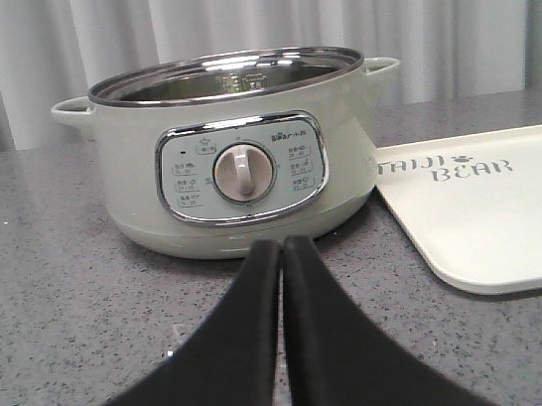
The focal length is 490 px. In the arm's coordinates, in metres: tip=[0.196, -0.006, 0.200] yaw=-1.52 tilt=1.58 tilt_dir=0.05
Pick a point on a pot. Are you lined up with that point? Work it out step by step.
Pot: pixel (227, 150)
Where the gripper would land if it went straight down: below the picture
Offset right in the picture ~ -0.034 m
Offset up in the picture ~ 0.197 m
Picture right, in the arm's axes = (cos(yaw), sin(yaw)) = (cos(-1.52), sin(-1.52)) = (0.051, -0.999)
Picture up, in the arm's axes = (-sin(yaw), cos(yaw)) = (0.999, 0.051)
Move = offset right * picture right + offset up * picture up = -0.034 * (0.051, -0.999) + 0.197 * (0.999, 0.051) = (0.195, 0.044) m
New position = tip + move = (0.196, -0.006) + (0.195, 0.044) = (0.391, 0.038) m
Distance to move = sqrt(0.195**2 + 0.044**2) = 0.200 m
Lined up (within 0.02 m)? 0.200 >= 0.02, so no
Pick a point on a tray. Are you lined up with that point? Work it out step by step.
Tray: pixel (501, 209)
Where the gripper would land if it went straight down: below the picture
Offset right in the picture ~ 0.167 m
Offset up in the picture ~ 0.245 m
Picture right, in the arm's axes = (cos(yaw), sin(yaw)) = (cos(-1.52), sin(-1.52)) = (0.051, -0.999)
Picture up, in the arm's axes = (-sin(yaw), cos(yaw)) = (0.999, 0.051)
Move = offset right * picture right + offset up * picture up = 0.167 * (0.051, -0.999) + 0.245 * (0.999, 0.051) = (0.253, -0.154) m
New position = tip + move = (0.196, -0.006) + (0.253, -0.154) = (0.449, -0.160) m
Distance to move = sqrt(0.253**2 + (-0.154)**2) = 0.296 m
Lined up (within 0.02 m)? 0.296 >= 0.02, so no
